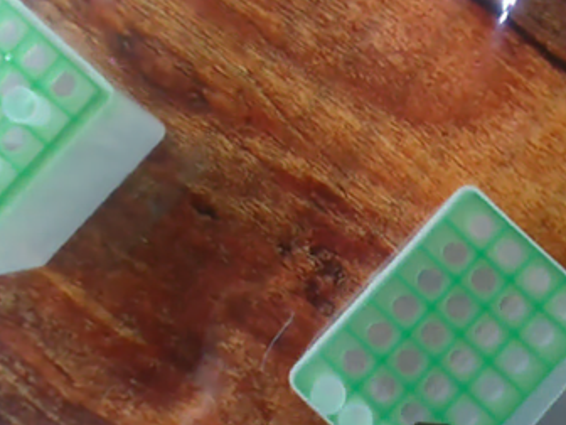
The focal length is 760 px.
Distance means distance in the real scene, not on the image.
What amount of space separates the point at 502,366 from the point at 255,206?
199 mm

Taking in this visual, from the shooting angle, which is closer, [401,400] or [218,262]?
[401,400]

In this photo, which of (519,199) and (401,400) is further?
(519,199)

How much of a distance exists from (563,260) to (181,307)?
0.238 meters

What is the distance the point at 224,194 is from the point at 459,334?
0.644 ft

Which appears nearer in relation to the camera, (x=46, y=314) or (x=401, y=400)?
(x=401, y=400)

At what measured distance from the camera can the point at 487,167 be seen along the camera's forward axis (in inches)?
18.17

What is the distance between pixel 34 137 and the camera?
351mm

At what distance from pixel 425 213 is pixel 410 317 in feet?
0.465

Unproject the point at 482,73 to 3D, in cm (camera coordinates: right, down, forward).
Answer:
(12.3, -8.6, 46.3)

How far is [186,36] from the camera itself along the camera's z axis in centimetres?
48.2

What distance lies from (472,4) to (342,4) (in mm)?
80

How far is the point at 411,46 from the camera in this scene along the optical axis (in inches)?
18.43

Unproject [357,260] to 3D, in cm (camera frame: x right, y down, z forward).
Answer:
(4.6, 3.0, 46.7)

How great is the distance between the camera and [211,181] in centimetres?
47.8

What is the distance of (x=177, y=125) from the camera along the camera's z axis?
0.481 meters

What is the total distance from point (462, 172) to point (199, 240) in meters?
0.168

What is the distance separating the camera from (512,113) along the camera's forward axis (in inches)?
18.15

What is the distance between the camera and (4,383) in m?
0.486

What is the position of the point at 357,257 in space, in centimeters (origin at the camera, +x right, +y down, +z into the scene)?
(4.6, 2.8, 46.7)

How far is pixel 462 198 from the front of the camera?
1.096ft
